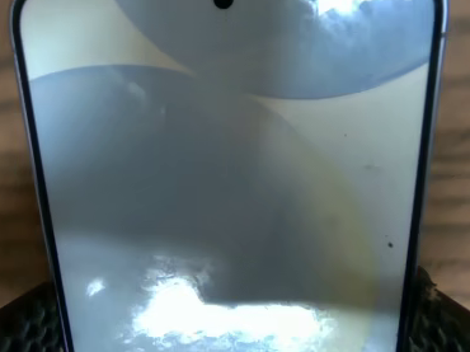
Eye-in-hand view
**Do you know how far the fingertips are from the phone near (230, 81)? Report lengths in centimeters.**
5.2

